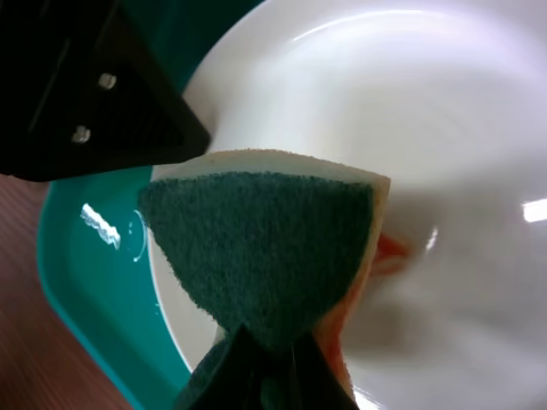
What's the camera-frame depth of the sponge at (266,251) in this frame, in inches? It's about 3.0 in away.
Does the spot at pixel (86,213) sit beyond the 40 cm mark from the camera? Nope
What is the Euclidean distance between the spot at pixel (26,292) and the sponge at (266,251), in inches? Close to 10.6 in.
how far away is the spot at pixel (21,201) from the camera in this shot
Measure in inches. Around 11.0 in.
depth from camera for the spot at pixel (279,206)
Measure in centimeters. The camera is 7.6 cm from the spot at pixel (279,206).
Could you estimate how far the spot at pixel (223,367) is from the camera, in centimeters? Approximately 6.6 cm.
